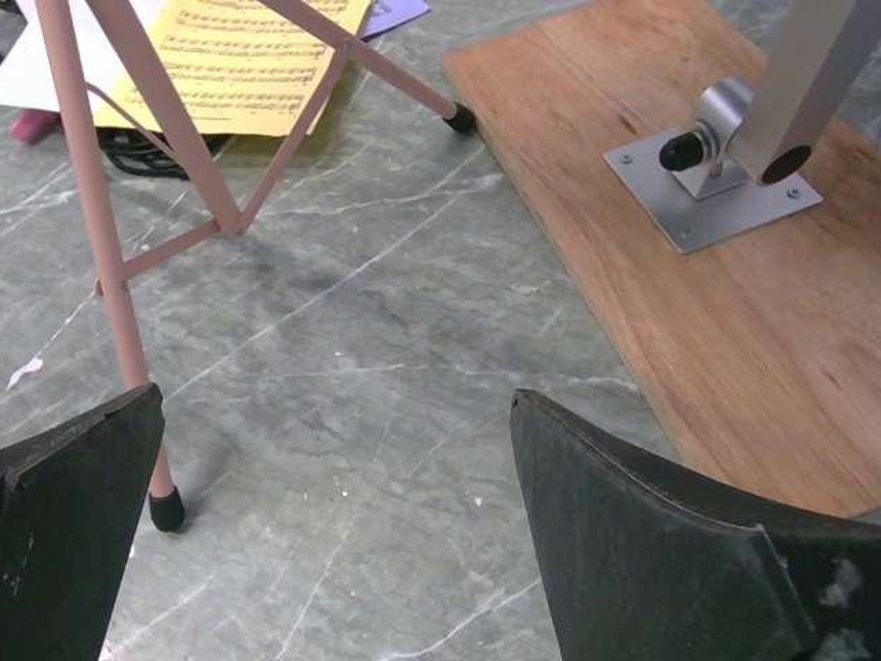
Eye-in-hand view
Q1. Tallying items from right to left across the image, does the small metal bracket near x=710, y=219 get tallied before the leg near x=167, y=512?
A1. Yes.

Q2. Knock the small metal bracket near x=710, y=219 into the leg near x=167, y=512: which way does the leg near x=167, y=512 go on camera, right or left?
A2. Left.

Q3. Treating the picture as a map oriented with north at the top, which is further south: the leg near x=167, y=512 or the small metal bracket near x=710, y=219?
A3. The leg.

